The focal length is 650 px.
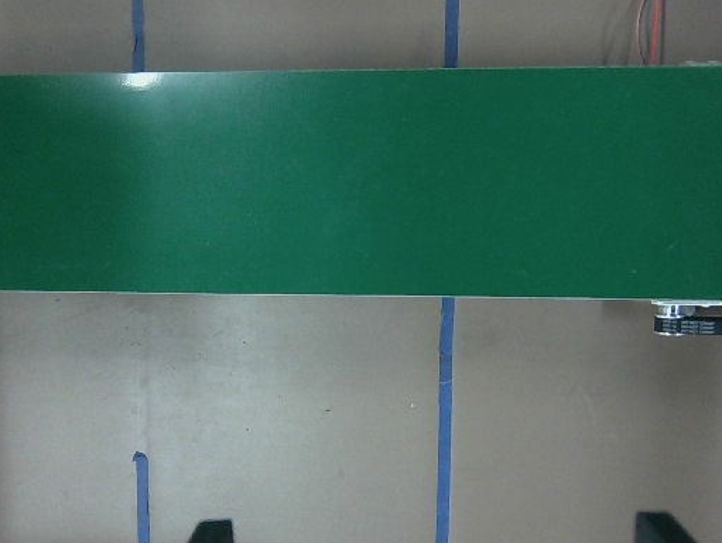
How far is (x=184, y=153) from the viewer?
448 mm

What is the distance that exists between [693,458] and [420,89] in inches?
13.67

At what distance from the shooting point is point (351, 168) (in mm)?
434

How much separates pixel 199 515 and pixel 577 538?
305mm

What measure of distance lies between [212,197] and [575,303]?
27.8 cm

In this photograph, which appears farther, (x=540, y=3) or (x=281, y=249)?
(x=540, y=3)

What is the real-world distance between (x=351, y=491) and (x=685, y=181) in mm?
337

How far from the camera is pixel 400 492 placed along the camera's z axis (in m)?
0.518

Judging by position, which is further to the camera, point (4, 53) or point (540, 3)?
point (4, 53)

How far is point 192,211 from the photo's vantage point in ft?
1.474

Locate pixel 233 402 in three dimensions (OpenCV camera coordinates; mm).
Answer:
(-102, 105, 528)

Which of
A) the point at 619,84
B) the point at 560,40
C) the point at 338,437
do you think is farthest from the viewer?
the point at 338,437

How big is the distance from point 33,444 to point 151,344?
13.5cm

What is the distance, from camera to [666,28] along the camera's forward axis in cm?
47.3

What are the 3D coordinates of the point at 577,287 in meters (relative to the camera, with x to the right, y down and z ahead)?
(0.141, 0.011, 0.420)

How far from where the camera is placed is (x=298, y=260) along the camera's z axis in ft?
1.449

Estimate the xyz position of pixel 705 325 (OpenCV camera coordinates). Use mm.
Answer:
(235, 37, 435)

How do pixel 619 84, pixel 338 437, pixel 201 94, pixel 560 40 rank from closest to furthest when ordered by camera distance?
pixel 619 84, pixel 201 94, pixel 560 40, pixel 338 437

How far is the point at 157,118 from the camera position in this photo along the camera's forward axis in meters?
0.448

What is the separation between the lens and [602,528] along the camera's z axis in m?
0.502

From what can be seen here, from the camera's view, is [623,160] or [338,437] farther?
[338,437]

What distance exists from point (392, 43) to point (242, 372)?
28.1 centimetres

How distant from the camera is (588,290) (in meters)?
0.420
